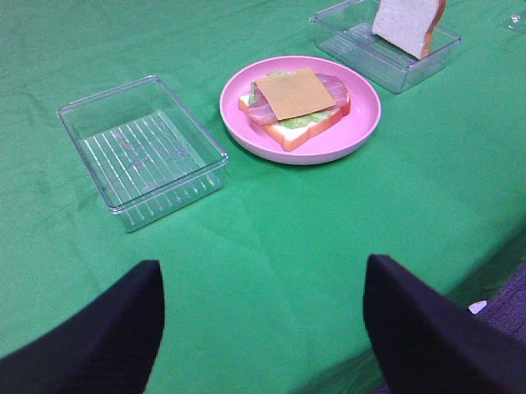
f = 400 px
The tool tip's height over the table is 10 in.
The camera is 14 in above the table.
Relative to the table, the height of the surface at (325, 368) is 0 in.
